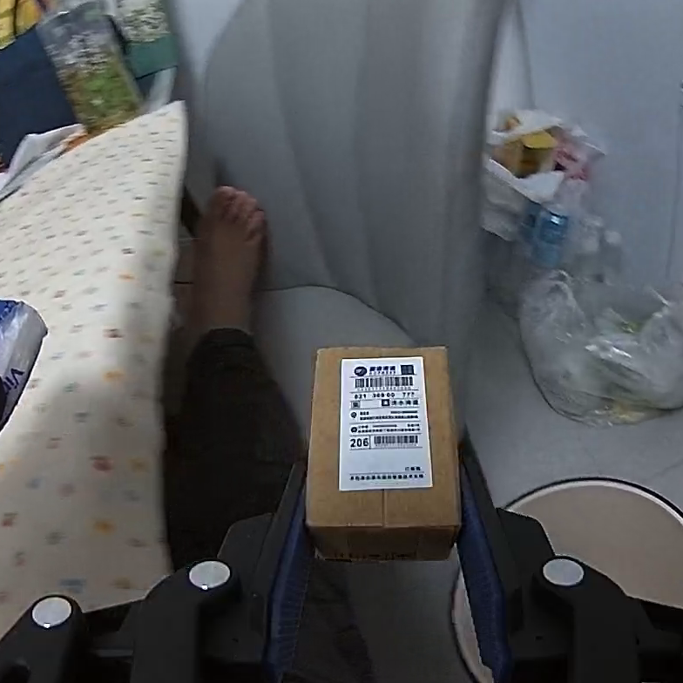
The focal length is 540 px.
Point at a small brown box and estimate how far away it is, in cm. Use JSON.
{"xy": [382, 483], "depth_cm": 10.6}
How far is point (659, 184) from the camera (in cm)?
85.8
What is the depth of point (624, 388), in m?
0.889
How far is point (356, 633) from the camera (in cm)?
35.0
